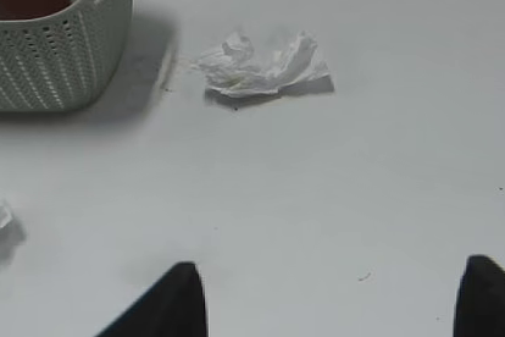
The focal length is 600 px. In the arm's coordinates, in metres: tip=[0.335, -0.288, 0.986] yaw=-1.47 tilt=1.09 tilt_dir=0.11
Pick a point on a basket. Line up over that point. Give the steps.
Basket: pixel (59, 49)
Where the gripper would land: below the image
Offset right in the image ≈ -0.167 m
Offset up in the image ≈ 0.243 m
Image right, in the arm's axes = (cos(yaw), sin(yaw)) = (cos(-1.47), sin(-1.47)) = (0.101, -0.995)
Image up, in the arm's axes = (-sin(yaw), cos(yaw)) = (0.995, 0.101)
Move = offset right × image right + offset up × image up = -0.167 × (0.101, -0.995) + 0.243 × (0.995, 0.101) = (0.225, 0.191) m
New position = tip + move = (0.335, -0.288) + (0.225, 0.191) = (0.560, -0.097) m
Length of the move = √(0.225² + 0.191²) = 0.295 m
Lined up already (within 0.02 m)? 0.295 ≥ 0.02, so no
